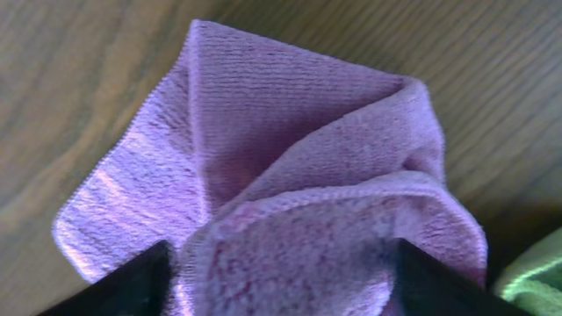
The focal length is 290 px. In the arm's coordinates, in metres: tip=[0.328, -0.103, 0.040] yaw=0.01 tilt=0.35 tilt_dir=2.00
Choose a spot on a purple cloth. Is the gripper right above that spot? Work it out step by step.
Purple cloth: pixel (284, 128)
Where the gripper would land: (294, 212)
Error right in the image ≈ -0.004 m
Error up in the image ≈ 0.043 m
Image right, in the arm's axes = (cos(yaw), sin(yaw)) = (cos(0.01), sin(0.01)) = (1.000, 0.010)
Image up, in the arm's axes = (-sin(yaw), cos(yaw)) = (-0.010, 1.000)
Move = error right · image right + error up · image up = -0.004 · (1.000, 0.010) + 0.043 · (-0.010, 1.000) = (-0.004, 0.043) m
Goal = tip + move = (0.328, -0.103) + (-0.004, 0.043) = (0.324, -0.060) m
Length of the move = √((-0.004)² + 0.043²) = 0.043 m
Lined up (within 0.02 m)? 0.043 ≥ 0.02, so no
